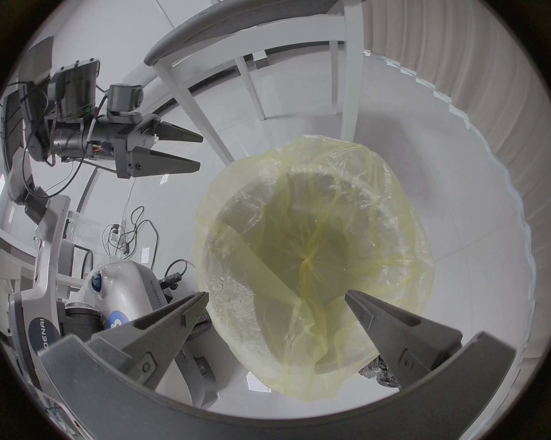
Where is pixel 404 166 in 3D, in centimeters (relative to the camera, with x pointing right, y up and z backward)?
(42.4, 17.7, -37.6)

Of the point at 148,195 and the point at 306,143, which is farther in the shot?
the point at 148,195

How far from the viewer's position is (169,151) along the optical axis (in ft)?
2.611

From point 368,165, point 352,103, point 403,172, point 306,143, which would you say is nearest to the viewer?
point 368,165

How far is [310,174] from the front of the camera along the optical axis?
168 millimetres

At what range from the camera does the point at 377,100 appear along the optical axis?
525 mm

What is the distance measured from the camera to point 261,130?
60.4cm

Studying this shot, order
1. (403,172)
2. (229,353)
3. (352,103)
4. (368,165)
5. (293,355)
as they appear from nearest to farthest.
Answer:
(293,355)
(368,165)
(352,103)
(229,353)
(403,172)

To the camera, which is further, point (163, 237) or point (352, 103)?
point (163, 237)

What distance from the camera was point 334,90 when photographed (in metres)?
0.438

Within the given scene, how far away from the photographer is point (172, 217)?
1.798 ft

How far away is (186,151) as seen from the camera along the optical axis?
28.22 inches

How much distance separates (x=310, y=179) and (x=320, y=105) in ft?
2.182

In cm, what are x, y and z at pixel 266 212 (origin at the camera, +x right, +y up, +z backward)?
(-1.1, 1.0, -19.3)

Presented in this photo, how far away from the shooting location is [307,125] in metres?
0.544

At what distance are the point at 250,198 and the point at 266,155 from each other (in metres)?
0.059

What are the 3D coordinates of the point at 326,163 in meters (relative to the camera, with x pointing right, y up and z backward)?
(0.058, 0.064, -0.157)

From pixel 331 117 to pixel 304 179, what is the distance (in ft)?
1.866

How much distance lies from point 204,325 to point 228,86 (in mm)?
1637

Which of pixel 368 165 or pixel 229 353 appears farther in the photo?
pixel 229 353

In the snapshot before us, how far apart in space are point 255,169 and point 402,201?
16.6 centimetres

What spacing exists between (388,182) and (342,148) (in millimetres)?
63

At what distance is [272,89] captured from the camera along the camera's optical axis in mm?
767
